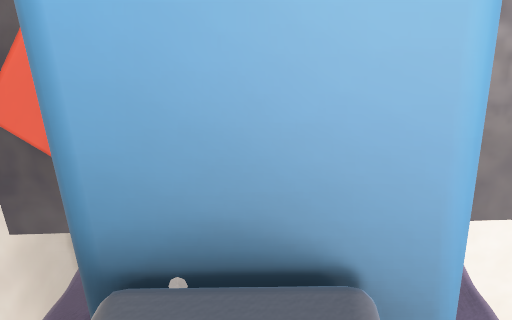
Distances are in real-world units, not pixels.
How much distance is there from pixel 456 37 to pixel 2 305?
119.3cm

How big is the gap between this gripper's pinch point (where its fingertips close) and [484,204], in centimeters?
28.5

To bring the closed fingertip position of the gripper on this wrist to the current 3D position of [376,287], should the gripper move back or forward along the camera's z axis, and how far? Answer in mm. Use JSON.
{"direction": "back", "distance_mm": 115}

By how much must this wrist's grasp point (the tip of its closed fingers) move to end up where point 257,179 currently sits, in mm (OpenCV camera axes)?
(-6, -7, -120)

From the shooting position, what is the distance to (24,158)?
0.379 metres

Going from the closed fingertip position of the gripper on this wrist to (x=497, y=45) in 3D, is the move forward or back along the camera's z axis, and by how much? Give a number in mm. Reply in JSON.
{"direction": "forward", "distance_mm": 160}

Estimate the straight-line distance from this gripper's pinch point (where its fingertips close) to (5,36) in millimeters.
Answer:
285

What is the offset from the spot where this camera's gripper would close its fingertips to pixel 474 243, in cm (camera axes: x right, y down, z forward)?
(64.6, 23.9, 113.6)

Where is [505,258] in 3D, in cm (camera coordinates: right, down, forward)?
(75.2, 29.7, 131.9)

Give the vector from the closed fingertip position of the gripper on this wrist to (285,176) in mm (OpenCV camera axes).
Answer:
(-3, -8, -120)

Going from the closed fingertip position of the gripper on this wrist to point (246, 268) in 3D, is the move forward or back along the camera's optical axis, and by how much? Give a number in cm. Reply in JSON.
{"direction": "back", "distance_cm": 11.6}

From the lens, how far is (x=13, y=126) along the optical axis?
30.4 cm

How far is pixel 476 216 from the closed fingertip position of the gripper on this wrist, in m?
0.287

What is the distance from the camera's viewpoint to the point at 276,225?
0.050 meters

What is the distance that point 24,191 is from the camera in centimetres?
39.1

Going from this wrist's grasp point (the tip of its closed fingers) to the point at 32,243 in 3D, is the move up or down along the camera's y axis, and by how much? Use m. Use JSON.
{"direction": "down", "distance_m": 0.208}

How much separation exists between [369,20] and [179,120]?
0.021 meters

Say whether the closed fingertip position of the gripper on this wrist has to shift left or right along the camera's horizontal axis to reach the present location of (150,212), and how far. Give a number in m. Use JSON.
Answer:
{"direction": "left", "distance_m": 0.018}

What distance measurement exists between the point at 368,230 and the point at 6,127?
31.8cm

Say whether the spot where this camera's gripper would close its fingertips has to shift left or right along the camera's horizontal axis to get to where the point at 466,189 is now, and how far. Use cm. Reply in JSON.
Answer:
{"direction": "right", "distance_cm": 1.7}
